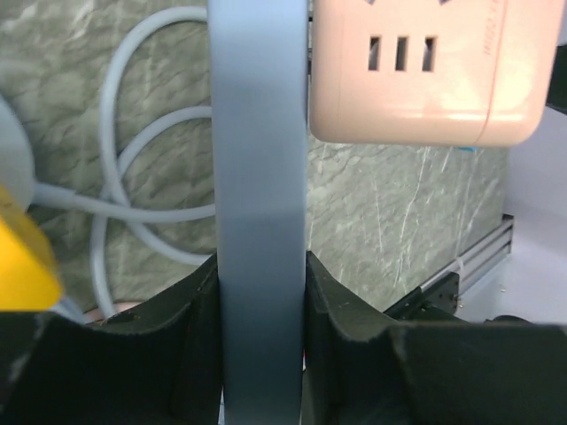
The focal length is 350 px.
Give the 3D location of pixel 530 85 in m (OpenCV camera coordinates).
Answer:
(0.058, -0.030, 0.080)

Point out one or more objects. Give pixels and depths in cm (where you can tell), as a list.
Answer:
- pink socket (425,71): 8.0 cm
- pale blue plug (259,133): 9.5 cm
- looped cable (131,212)

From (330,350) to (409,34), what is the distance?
0.231ft

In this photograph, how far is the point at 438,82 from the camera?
0.08 meters

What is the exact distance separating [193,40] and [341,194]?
17.6cm

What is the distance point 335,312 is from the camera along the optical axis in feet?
0.26

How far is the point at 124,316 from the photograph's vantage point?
0.08 meters

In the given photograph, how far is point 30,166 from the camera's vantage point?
174 mm

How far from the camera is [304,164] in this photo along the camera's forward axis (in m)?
0.10

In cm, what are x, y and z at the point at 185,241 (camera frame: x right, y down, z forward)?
(-6.5, 1.8, 23.5)

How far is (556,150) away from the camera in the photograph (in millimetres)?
497

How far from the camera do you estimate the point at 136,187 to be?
0.683 feet

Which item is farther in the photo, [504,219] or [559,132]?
[504,219]

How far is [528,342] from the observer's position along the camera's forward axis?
32 mm

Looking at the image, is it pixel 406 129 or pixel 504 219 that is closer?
pixel 406 129

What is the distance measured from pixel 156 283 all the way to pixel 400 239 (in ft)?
0.89

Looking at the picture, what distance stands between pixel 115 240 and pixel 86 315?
1.90 inches

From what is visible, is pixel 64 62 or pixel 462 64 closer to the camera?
pixel 462 64
